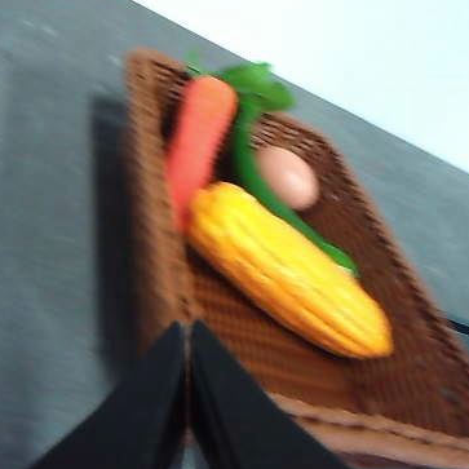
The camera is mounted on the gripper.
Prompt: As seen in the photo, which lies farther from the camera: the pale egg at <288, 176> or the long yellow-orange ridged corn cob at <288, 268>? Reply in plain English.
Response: The pale egg, by depth.

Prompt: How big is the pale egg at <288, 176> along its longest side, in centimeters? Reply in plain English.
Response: Best guess, 5.8 centimetres.

